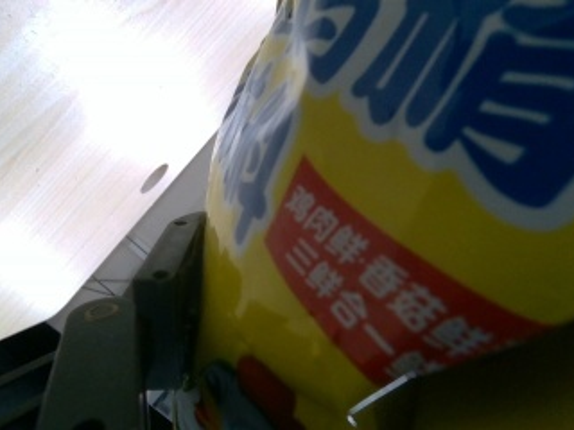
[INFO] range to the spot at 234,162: 7.7 cm
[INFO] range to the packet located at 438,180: 4.9 cm
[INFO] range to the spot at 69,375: 6.1 cm
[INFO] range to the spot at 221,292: 7.7 cm
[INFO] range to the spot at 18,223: 27.7 cm
